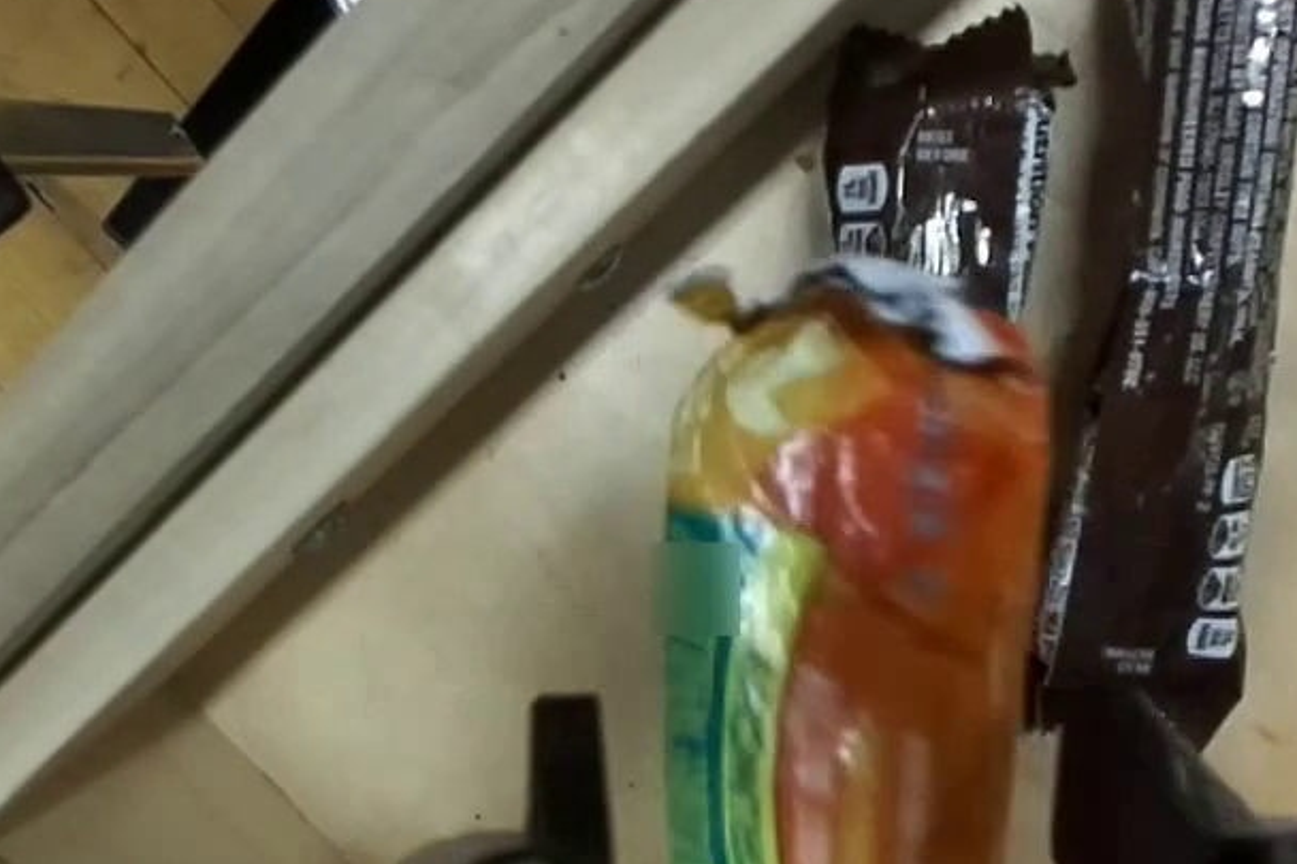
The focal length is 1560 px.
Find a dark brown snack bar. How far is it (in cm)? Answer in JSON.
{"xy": [939, 107], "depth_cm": 23.1}
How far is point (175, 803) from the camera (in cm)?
28.1
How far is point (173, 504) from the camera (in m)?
0.194
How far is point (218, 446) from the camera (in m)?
0.190
